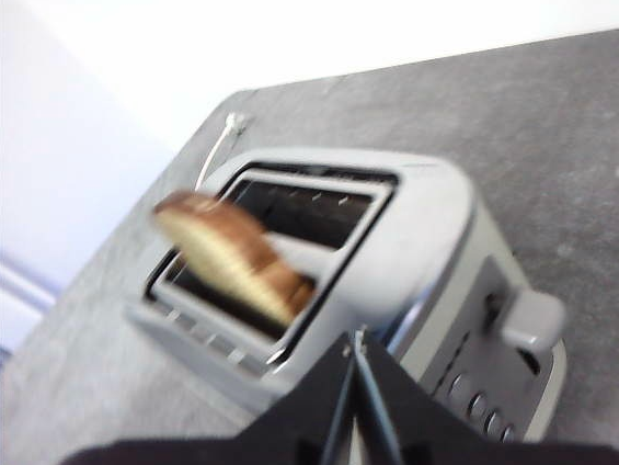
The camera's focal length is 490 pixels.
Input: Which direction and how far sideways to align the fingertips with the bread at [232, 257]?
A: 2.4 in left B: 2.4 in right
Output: A
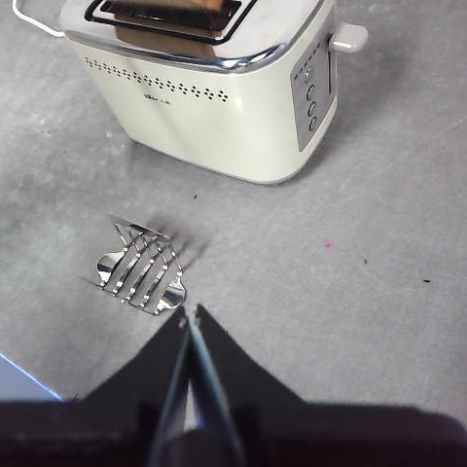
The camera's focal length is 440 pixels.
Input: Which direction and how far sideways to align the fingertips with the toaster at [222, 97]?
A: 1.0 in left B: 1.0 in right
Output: B
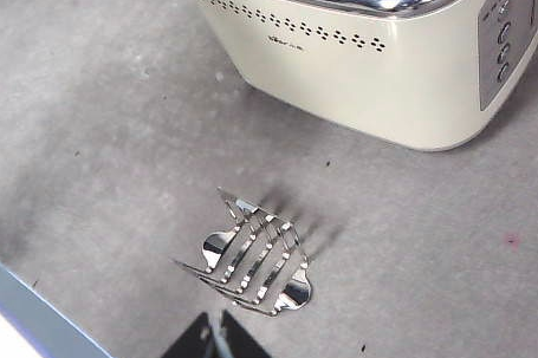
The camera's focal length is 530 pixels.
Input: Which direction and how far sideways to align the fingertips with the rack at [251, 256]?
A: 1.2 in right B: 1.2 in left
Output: A
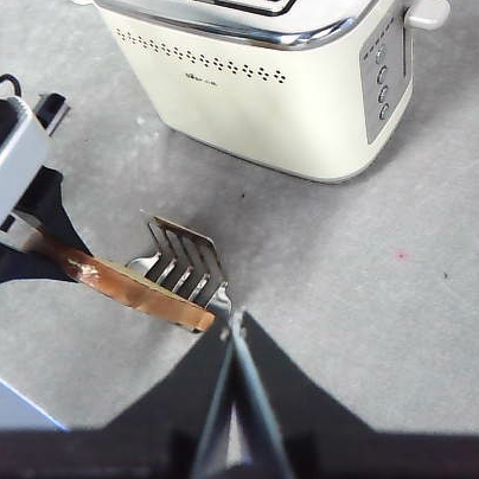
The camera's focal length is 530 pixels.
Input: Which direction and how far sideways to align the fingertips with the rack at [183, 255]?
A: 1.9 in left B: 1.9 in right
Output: A
